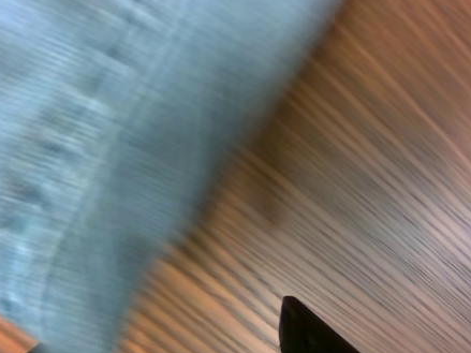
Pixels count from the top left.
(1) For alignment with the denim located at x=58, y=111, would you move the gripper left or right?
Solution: left
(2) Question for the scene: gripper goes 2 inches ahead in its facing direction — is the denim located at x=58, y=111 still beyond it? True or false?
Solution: False.
